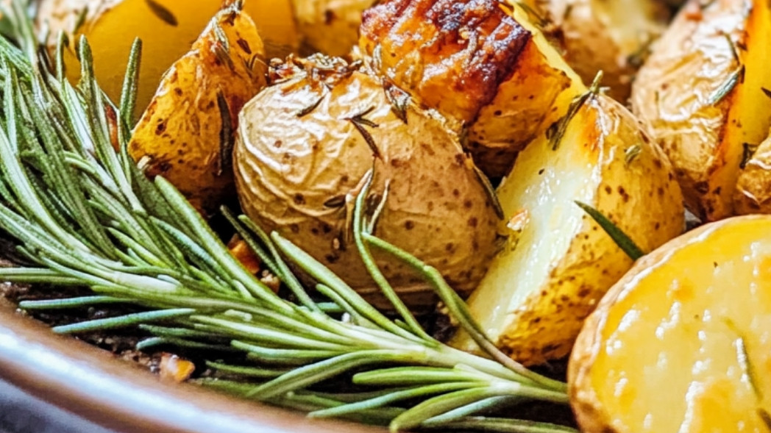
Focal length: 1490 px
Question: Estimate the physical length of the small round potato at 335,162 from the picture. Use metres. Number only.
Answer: 0.042

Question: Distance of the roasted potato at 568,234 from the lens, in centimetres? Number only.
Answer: 21.9

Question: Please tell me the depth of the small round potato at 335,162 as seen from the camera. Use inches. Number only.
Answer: 8.5

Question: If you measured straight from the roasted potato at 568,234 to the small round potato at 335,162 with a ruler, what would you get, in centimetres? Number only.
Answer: 3.6

